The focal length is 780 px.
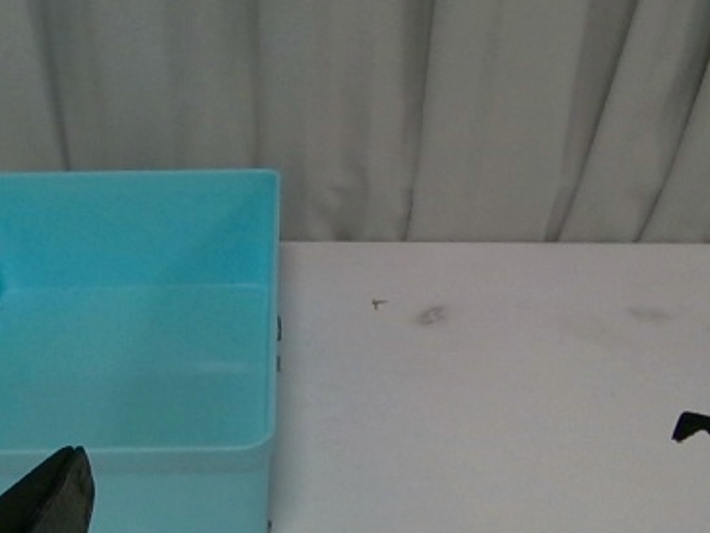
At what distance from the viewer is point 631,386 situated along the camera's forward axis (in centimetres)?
53.8

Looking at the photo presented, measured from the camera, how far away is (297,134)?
63.0 cm

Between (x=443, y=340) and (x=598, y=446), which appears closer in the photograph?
(x=598, y=446)

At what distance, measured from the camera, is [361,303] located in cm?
62.2

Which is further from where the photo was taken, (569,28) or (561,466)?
(569,28)

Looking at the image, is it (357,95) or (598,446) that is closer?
(598,446)

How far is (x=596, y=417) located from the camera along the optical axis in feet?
1.664

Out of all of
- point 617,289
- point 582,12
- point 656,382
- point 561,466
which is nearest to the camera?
point 561,466

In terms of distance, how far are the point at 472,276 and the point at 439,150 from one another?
0.368 feet

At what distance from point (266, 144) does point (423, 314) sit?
18.8 cm

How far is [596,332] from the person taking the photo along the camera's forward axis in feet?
1.961

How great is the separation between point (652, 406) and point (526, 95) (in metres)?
0.258

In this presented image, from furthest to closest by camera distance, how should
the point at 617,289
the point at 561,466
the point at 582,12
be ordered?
the point at 617,289 > the point at 582,12 > the point at 561,466

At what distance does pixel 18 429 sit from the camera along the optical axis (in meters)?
0.465

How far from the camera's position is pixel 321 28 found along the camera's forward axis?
58.8cm

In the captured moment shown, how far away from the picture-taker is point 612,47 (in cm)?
62.2

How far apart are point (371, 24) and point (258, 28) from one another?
0.278ft

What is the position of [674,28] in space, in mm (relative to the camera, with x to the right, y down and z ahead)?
(244, -183, 608)

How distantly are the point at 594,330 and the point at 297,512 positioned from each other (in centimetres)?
29.2

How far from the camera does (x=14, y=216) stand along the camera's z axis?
0.580 metres

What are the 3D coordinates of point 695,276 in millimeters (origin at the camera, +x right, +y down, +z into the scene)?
(297, 9, 687)

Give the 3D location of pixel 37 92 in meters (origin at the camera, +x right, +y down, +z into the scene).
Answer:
(-0.243, -0.134, 0.586)
